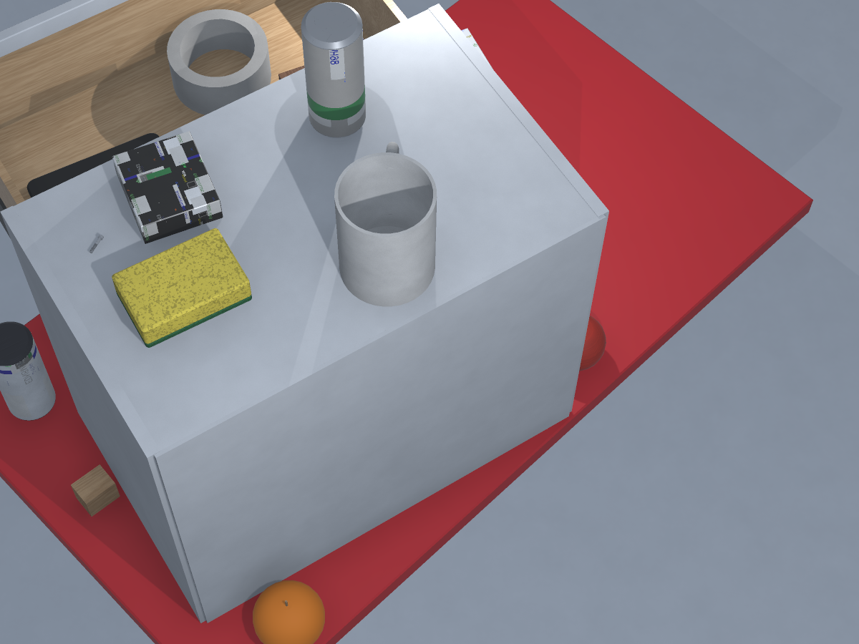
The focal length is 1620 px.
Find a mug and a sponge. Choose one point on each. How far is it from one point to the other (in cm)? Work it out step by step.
Mug: pixel (386, 208), depth: about 142.6 cm
Sponge: pixel (182, 287), depth: about 138.5 cm
Difference across the image: about 18.7 cm
Depth difference = 142.6 - 138.5 = 4.1 cm
Total distance = sqrt(difference across the image^2 + depth difference^2) = sqrt(18.7^2 + 4.1^2) = 19.1 cm
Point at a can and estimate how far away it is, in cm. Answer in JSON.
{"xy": [23, 373], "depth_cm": 170.5}
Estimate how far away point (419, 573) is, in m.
2.51
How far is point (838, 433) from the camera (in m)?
2.64
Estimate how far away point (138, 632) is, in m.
2.46
